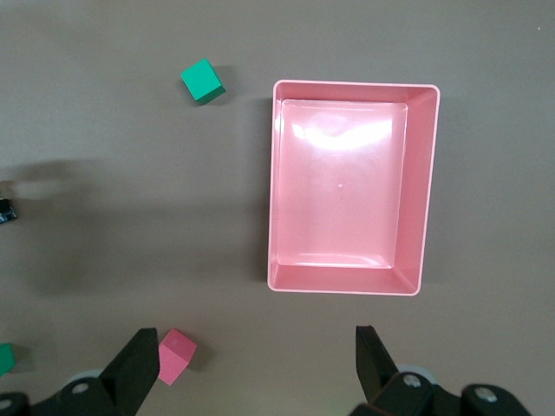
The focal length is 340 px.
1. How far from the tips of my gripper is the pink bin at column 426, row 172? In centimeters, please. Roughly is fine. Answer in JSON.
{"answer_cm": 43}
